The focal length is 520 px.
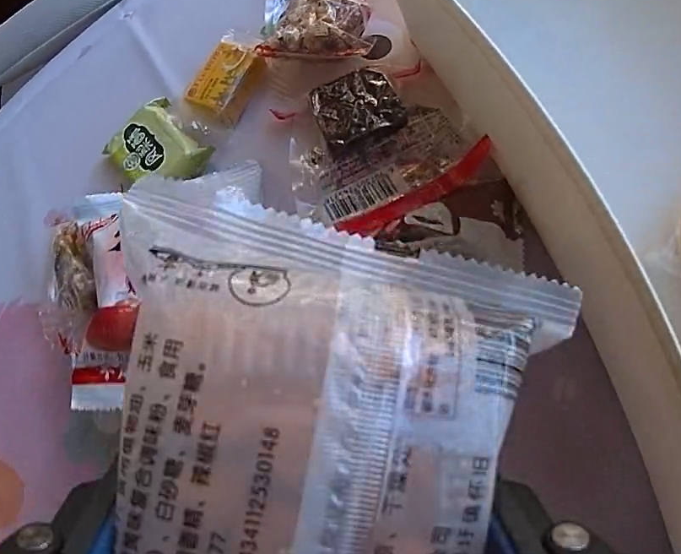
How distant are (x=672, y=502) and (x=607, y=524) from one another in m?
0.037

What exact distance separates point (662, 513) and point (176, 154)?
0.910 feet

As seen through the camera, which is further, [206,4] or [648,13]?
[206,4]

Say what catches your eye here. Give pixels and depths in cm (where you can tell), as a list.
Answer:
- white bin (543, 157): 14.2 cm
- clear snack packet (324, 444)

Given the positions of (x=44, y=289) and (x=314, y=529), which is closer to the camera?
(x=314, y=529)

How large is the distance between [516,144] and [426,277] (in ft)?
0.287

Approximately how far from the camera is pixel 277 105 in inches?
10.20

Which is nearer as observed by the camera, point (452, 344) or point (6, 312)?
point (452, 344)

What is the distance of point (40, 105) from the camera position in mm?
317

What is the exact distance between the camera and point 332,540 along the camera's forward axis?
0.070 metres

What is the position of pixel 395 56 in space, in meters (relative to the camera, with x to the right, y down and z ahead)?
(0.030, -0.115, 0.250)

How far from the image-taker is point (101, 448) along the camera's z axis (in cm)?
23.4

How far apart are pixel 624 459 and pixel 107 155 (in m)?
0.313

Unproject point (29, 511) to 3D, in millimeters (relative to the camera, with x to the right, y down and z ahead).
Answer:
(-179, 135, 236)

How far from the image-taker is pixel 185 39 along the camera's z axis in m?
0.293

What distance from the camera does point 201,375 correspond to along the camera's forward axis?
8.0cm

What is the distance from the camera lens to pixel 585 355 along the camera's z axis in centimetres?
19.2

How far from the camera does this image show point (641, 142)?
8.09 inches
